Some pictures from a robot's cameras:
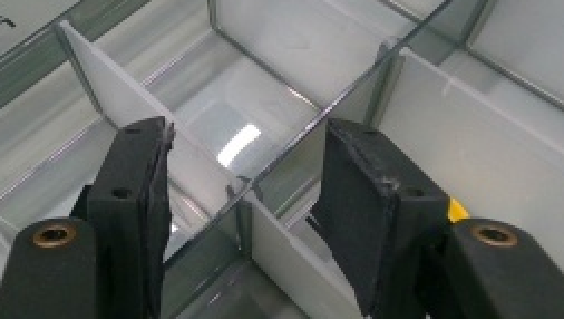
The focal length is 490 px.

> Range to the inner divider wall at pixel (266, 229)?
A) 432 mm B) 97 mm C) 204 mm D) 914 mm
B) 97 mm
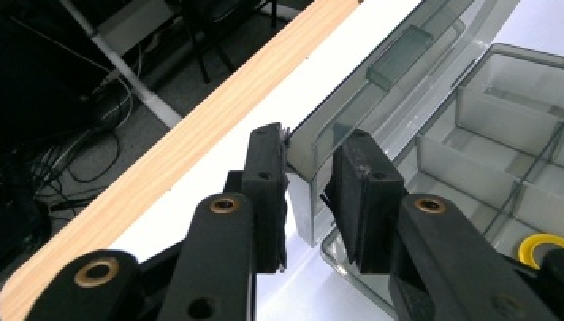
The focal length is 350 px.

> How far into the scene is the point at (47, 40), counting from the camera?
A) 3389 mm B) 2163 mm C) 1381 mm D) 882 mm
C) 1381 mm
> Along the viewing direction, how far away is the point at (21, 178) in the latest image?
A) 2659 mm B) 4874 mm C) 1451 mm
C) 1451 mm
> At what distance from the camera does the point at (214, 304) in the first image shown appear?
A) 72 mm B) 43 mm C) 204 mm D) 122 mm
D) 122 mm
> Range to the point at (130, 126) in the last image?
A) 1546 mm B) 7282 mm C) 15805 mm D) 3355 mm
A) 1546 mm
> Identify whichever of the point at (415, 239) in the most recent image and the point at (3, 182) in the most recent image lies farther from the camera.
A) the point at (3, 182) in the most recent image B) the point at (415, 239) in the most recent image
A) the point at (3, 182) in the most recent image
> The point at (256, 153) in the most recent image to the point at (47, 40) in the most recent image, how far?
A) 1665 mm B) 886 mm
A) 1665 mm
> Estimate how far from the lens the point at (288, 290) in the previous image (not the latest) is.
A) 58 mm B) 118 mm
B) 118 mm
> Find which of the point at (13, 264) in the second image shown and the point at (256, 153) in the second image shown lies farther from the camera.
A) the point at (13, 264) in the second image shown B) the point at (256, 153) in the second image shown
A) the point at (13, 264) in the second image shown
